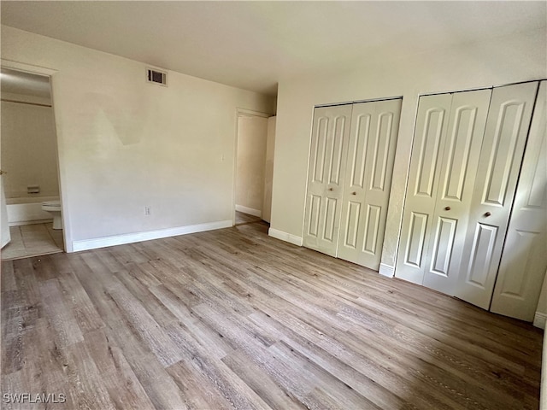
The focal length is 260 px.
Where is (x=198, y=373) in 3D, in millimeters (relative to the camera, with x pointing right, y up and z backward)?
(-440, -993, -1506)

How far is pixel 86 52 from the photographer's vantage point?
300 cm

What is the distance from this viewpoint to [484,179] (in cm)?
233

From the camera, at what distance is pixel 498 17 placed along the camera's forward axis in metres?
1.90

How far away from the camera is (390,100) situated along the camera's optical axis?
9.37ft

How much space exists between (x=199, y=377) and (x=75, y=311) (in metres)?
1.28

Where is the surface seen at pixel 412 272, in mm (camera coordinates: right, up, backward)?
(1537, -752, -2834)

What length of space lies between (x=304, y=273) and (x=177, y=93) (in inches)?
123

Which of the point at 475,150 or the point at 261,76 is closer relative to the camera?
the point at 475,150

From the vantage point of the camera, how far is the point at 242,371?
154 cm

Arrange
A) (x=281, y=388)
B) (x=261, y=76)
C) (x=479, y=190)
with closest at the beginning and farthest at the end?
(x=281, y=388)
(x=479, y=190)
(x=261, y=76)

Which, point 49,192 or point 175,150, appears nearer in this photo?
point 175,150

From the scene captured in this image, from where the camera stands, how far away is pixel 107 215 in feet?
11.3

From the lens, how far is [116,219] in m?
3.53

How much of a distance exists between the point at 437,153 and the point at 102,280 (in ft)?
11.8

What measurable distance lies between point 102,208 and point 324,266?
9.82 ft

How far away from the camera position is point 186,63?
3.31m

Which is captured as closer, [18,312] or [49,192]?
[18,312]

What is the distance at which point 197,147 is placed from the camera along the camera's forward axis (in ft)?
13.5

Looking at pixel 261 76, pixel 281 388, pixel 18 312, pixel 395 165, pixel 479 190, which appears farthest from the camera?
pixel 261 76

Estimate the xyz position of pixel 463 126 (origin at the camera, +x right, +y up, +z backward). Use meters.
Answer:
(1.80, 0.74, -2.42)

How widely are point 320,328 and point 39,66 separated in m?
3.86

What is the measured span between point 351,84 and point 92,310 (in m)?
3.50
